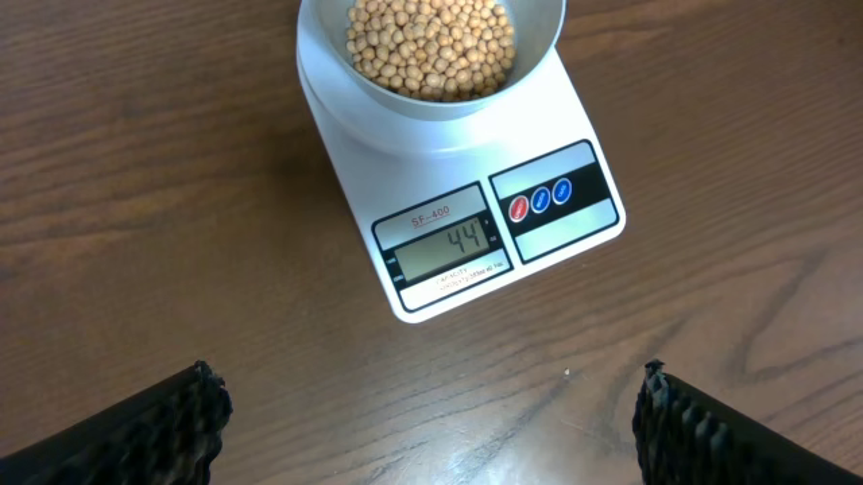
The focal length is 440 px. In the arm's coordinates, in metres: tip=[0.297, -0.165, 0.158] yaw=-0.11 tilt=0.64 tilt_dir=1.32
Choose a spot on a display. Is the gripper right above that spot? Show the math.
Display: pixel (460, 241)
Going straight down, the gripper lands at: (404, 348)
Gap right in the image ≈ 0.030 m
Gap up in the image ≈ 0.062 m
Image right, in the arm's axes = (cos(yaw), sin(yaw)) = (cos(-0.11), sin(-0.11)) = (0.994, -0.110)
Image up, in the arm's axes = (-sin(yaw), cos(yaw)) = (0.110, 0.994)
Move = gap right * image right + gap up * image up = 0.030 * (0.994, -0.110) + 0.062 * (0.110, 0.994) = (0.037, 0.058) m
Target = tip + move = (0.297, -0.165) + (0.037, 0.058) = (0.334, -0.107) m
Length of the move = sqrt(0.037^2 + 0.058^2) = 0.069 m
Lined up (within 0.02 m)? 0.069 >= 0.02, so no
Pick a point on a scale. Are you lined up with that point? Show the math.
Scale: pixel (480, 190)
Going straight down, the gripper lands at: (404, 348)
Gap right in the image ≈ 0.041 m
Gap up in the image ≈ 0.091 m
Image right, in the arm's axes = (cos(yaw), sin(yaw)) = (cos(-0.11), sin(-0.11)) = (0.994, -0.110)
Image up, in the arm's axes = (-sin(yaw), cos(yaw)) = (0.110, 0.994)
Move = gap right * image right + gap up * image up = 0.041 * (0.994, -0.110) + 0.091 * (0.110, 0.994) = (0.051, 0.086) m
Target = tip + move = (0.297, -0.165) + (0.051, 0.086) = (0.348, -0.079) m
Length of the move = sqrt(0.051^2 + 0.086^2) = 0.100 m
Lined up (within 0.02 m)? 0.100 >= 0.02, so no
